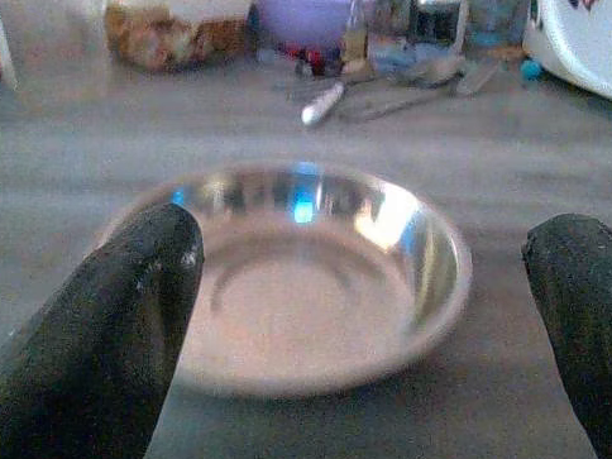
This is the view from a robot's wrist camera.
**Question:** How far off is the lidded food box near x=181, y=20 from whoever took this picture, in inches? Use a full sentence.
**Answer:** Measured from the camera, the lidded food box near x=181, y=20 is 18 in away.

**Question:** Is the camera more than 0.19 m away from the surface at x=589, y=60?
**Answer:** Yes

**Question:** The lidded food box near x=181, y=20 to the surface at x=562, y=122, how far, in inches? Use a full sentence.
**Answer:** The distance separating the lidded food box near x=181, y=20 and the surface at x=562, y=122 is roughly 14 in.

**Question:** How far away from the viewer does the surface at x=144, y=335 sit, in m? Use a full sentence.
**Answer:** The surface at x=144, y=335 has a depth from the camera of 0.07 m.

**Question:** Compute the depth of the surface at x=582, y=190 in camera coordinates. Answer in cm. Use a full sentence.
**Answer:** Along the camera's viewing axis, the surface at x=582, y=190 is 31 cm out.

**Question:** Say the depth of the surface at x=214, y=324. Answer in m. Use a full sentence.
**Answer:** The range from the camera to the surface at x=214, y=324 is 0.19 m.

